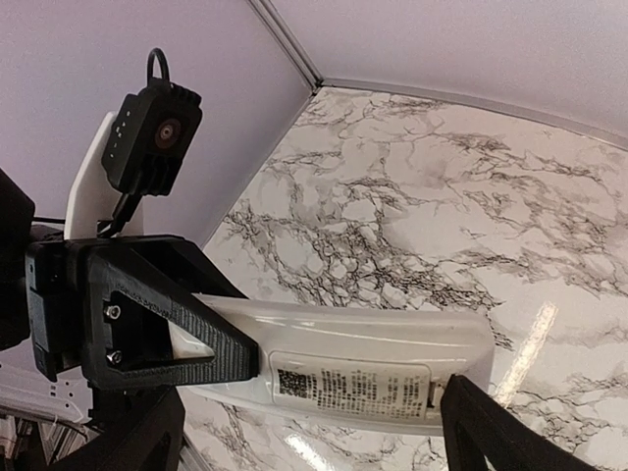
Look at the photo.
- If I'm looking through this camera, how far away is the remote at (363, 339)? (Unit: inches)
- 4.2 in
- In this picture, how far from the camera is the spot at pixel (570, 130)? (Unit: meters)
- 0.374 m
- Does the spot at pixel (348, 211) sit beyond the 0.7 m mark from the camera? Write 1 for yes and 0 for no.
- 0
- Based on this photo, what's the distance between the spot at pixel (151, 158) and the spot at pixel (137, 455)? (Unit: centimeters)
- 12.3 cm
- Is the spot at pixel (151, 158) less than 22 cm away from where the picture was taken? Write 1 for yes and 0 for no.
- 1
